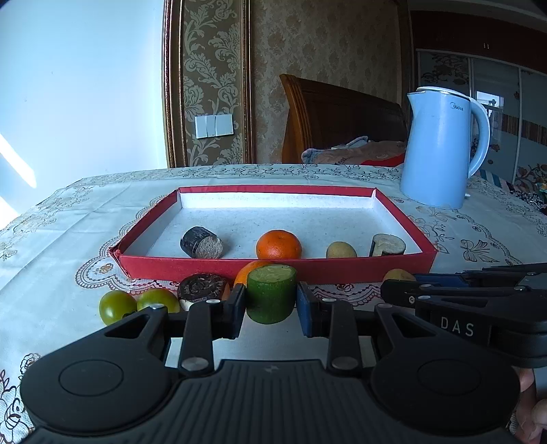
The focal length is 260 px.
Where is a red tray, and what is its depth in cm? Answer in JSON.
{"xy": [326, 271], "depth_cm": 21.8}
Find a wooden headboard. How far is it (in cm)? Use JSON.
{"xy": [341, 116], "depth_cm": 144.8}
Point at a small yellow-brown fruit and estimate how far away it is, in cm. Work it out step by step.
Location: (340, 250)
Edge pixels: (326, 250), (354, 249)
Size in pixels = sqrt((354 - 326)^2 + (250 - 249)^2) = 28 px
Actual size: about 2.7 cm
Distance from the camera = focal length * actual size / size in pixels = 260 * 2.7 / 28 = 25.1 cm
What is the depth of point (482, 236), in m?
0.302
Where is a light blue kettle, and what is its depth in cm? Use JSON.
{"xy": [444, 147], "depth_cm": 37.9}
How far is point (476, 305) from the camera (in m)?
0.085
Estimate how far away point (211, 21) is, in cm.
76.9
